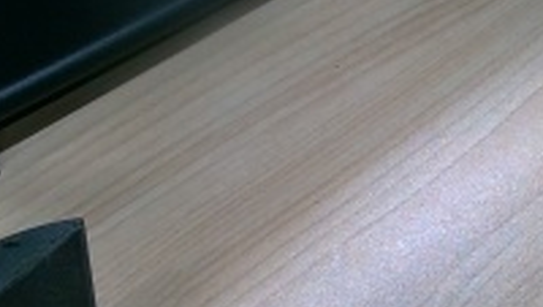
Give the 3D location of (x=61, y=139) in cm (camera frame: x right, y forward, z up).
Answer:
(-5.7, 16.6, 0.3)

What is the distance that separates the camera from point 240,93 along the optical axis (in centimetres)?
16.6

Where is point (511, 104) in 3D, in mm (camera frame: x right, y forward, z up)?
(61, 146, 12)

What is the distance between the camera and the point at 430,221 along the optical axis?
0.420 feet

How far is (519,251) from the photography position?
0.119 meters

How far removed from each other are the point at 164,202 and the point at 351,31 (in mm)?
76

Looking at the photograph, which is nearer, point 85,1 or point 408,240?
point 408,240

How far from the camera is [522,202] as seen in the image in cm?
12.7

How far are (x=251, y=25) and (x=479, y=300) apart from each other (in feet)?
0.360

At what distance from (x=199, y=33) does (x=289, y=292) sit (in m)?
0.095

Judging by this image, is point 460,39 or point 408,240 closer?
point 408,240

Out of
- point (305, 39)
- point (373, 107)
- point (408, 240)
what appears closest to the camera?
point (408, 240)

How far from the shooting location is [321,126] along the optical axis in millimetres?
153

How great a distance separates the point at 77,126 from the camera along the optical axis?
0.169 metres

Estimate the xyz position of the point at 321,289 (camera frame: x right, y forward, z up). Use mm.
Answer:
(11, 122, -29)

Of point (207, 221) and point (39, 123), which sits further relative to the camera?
point (39, 123)

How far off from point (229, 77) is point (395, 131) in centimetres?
5.2

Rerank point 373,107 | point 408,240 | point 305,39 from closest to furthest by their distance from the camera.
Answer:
1. point 408,240
2. point 373,107
3. point 305,39

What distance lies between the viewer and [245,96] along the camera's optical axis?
16.5 cm

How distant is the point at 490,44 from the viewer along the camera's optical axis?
0.162m

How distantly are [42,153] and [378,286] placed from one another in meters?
0.099

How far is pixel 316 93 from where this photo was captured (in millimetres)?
161

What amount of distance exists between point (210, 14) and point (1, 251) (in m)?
0.122
